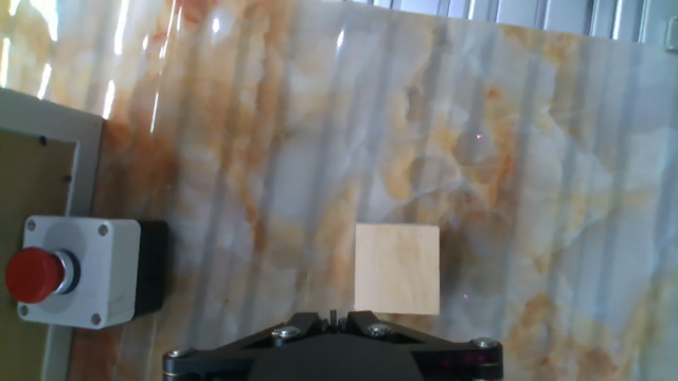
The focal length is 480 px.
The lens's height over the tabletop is 39.4cm.
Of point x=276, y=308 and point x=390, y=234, point x=276, y=308 is lower.
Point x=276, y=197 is 0.0cm above the tabletop.
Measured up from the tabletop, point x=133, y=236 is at 5.6cm.
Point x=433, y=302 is 5.9cm above the tabletop.
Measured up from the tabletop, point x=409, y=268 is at 5.9cm.
